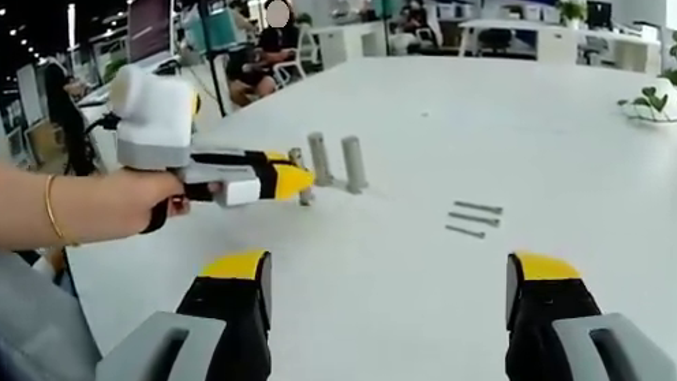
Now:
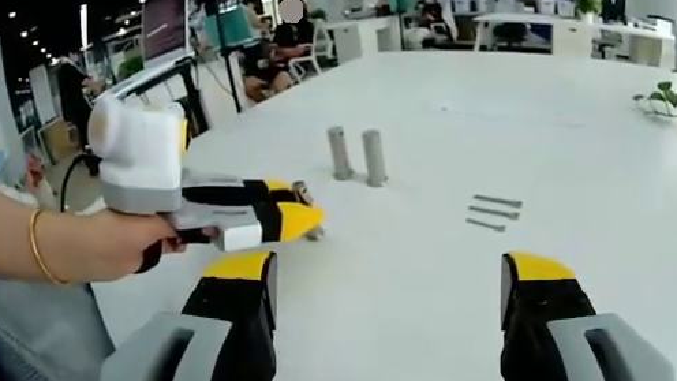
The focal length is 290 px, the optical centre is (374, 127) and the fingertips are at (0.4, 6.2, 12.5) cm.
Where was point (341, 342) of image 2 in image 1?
[328, 345]
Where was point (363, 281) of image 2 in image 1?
[347, 287]
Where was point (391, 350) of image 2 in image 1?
[375, 355]
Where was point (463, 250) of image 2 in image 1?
[445, 257]
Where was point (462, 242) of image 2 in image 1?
[444, 249]
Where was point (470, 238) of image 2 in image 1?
[451, 245]
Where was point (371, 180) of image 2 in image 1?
[351, 187]
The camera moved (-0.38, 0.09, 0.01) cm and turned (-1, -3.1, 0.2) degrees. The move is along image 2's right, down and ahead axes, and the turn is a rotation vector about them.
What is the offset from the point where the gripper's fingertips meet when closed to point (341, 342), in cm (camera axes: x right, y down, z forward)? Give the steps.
Match in image 1: (328, 345)
Lens distortion: too large to triangulate
Depth by eye: about 16.0 cm
Right of the camera: about -2.3 cm
Down from the camera: about 15.0 cm
Offset = (right, down, depth) - fingertips = (-2.3, 15.0, 16.0) - (0.4, 6.2, 12.5) = (-2.7, 8.8, 3.5) cm
Would closing now pinch that exact spot? no
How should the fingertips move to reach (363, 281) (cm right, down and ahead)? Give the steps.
Match in image 1: (347, 287)
Lens distortion: too large to triangulate
Depth by eye: about 21.1 cm
Right of the camera: about -0.9 cm
Down from the camera: about 12.6 cm
Offset = (right, down, depth) - fingertips = (-0.9, 12.6, 21.1) - (0.4, 6.2, 12.5) = (-1.3, 6.4, 8.6) cm
Would closing now pinch that exact spot? no
